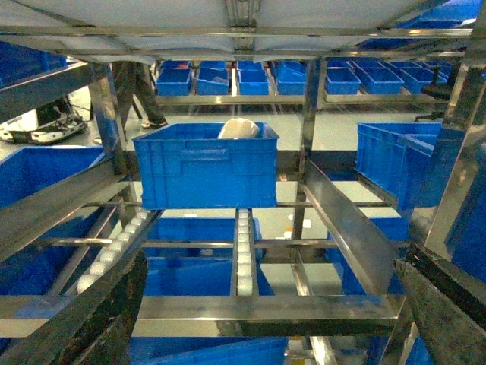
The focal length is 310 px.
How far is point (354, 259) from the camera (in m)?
0.588
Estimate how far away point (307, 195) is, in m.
0.967
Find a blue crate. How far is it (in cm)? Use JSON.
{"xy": [191, 169], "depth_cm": 67.3}
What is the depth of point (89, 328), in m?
0.068
